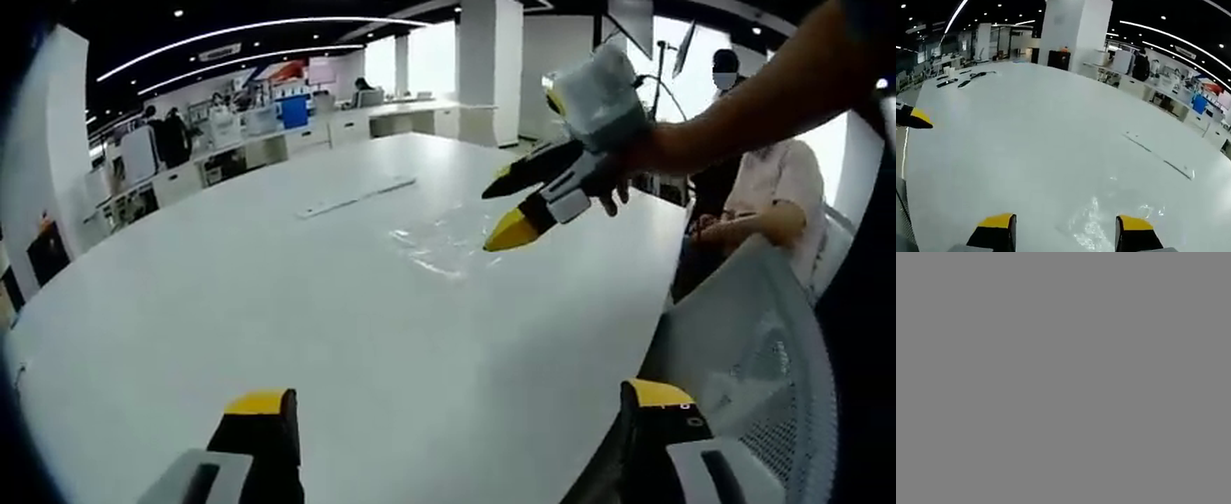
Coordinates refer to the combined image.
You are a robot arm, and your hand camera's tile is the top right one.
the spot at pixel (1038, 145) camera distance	34.9 cm
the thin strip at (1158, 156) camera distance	39.0 cm
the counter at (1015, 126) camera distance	40.4 cm
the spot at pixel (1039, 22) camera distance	271.0 cm
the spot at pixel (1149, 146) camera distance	43.3 cm
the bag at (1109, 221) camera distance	20.0 cm
